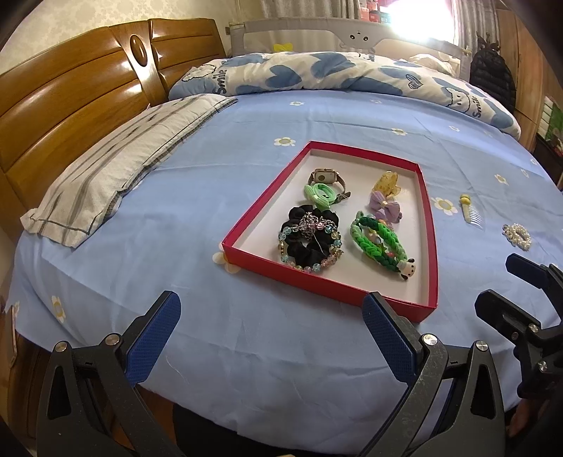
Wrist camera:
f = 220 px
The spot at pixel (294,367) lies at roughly 5.9 inches from the camera.
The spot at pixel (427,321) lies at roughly 6.1 inches from the camera.
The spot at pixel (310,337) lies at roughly 6.5 inches from the camera.
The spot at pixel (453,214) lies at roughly 9.9 inches from the camera.
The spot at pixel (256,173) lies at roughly 14.1 inches from the camera.
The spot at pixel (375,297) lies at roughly 3.8 inches from the camera.
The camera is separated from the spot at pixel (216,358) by 6.3 inches.
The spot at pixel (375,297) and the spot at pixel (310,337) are 3.6 inches apart.
